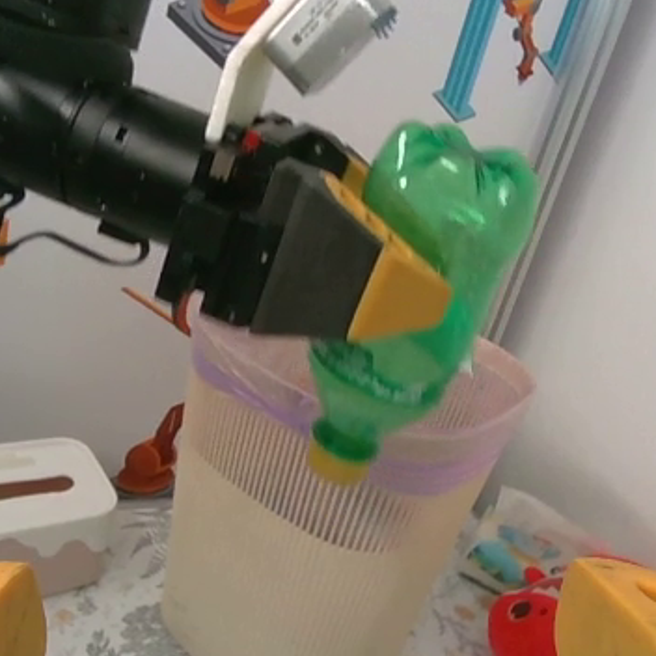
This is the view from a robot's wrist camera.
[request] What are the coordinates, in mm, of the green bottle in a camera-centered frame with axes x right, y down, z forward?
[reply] (60, -46, 264)
